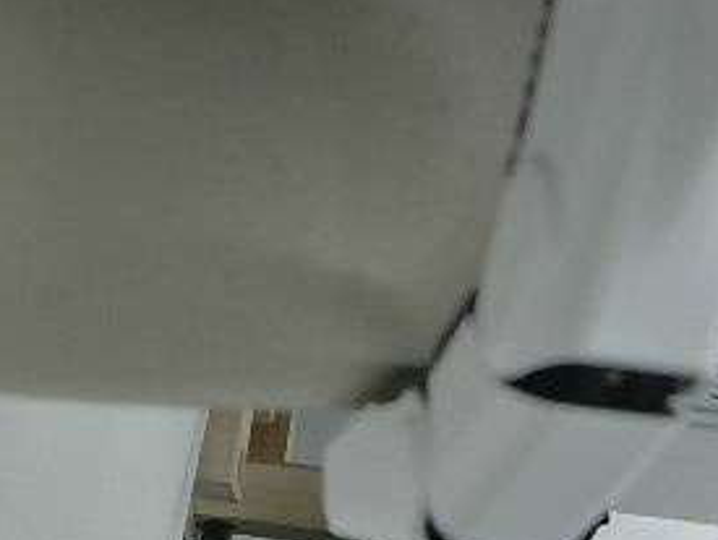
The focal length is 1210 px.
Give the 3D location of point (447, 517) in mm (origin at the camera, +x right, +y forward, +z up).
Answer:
(9, 132, -26)

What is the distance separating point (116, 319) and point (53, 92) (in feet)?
0.102

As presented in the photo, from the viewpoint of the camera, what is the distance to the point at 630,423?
0.115 meters

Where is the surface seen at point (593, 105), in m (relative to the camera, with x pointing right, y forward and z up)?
(0.019, 0.099, 0.013)

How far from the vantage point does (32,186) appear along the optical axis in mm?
132

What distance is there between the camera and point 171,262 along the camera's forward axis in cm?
13.2

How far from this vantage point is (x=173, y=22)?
130 millimetres

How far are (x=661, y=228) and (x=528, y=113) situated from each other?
0.054 ft

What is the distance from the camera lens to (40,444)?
779mm

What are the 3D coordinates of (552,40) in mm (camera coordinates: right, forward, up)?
(16, 101, 19)

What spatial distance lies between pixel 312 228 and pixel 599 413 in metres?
0.035

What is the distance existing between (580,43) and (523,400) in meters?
0.034

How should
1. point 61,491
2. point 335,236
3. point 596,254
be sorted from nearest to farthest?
point 596,254 < point 335,236 < point 61,491

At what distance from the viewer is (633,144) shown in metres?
0.098

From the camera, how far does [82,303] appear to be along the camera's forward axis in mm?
140

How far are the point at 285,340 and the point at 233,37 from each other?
3.4 centimetres

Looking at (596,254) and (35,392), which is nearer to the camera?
(596,254)

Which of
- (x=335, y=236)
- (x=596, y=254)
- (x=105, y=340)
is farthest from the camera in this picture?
(x=105, y=340)

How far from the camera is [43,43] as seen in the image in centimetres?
13.2

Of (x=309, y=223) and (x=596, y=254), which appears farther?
(x=309, y=223)

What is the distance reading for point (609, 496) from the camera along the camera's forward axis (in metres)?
0.126

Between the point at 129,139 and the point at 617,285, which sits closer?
the point at 617,285
